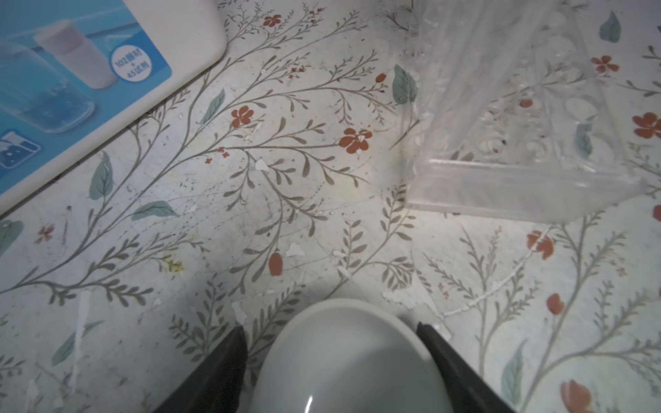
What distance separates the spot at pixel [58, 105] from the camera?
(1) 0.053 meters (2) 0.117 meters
2
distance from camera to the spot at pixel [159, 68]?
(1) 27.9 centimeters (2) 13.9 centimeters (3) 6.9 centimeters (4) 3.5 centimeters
2
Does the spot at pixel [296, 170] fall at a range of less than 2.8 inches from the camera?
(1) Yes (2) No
2
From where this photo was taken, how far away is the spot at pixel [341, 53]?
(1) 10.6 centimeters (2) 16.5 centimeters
2
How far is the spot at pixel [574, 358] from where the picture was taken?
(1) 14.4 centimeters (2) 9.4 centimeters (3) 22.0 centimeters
2
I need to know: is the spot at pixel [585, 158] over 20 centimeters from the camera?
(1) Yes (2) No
2
